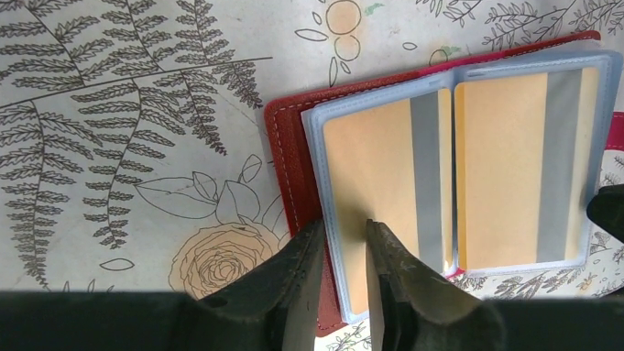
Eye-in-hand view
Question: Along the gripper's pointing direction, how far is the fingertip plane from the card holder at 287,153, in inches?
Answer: The axial distance from the jaws to the card holder at 287,153 is 0.5 inches.

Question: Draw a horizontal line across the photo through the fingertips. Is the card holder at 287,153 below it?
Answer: No.

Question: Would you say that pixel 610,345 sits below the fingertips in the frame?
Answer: Yes.

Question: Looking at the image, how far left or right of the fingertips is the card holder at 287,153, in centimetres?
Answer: The TCP must translate sideways to align with the card holder at 287,153, by 2.0 centimetres to the left.

